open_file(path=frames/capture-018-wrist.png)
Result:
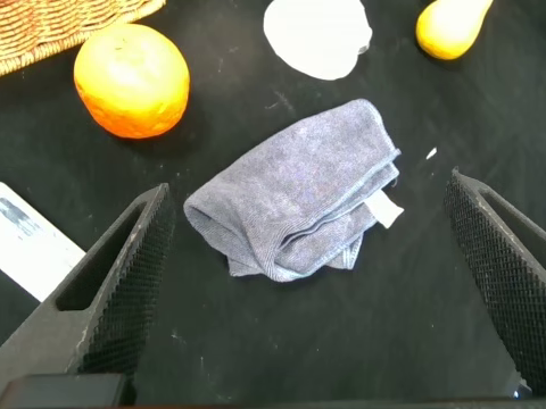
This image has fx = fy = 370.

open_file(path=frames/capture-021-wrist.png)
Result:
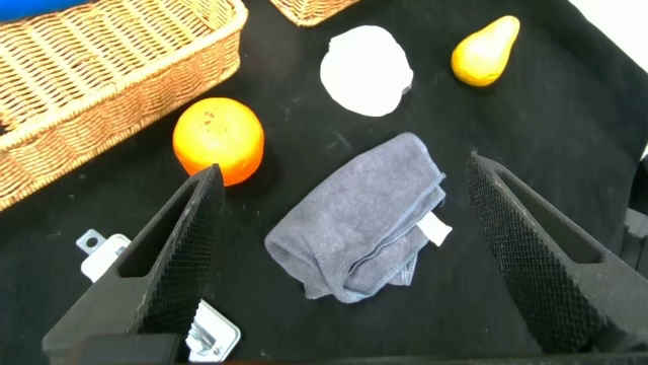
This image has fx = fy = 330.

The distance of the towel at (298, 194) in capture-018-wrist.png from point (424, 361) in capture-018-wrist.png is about 0.173 m.
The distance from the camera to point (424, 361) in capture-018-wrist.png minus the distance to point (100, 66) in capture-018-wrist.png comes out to 0.083 m.
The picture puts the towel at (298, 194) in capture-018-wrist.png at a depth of 0.281 m.
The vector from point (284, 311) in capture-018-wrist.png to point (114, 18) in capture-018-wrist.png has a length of 0.262 m.
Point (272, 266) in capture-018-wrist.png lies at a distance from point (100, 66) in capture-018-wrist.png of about 0.159 m.
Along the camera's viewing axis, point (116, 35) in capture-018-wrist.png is 0.219 m out.
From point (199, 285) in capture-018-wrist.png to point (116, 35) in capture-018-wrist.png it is 0.166 m.
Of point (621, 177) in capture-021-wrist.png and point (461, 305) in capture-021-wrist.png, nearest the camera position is point (461, 305) in capture-021-wrist.png.
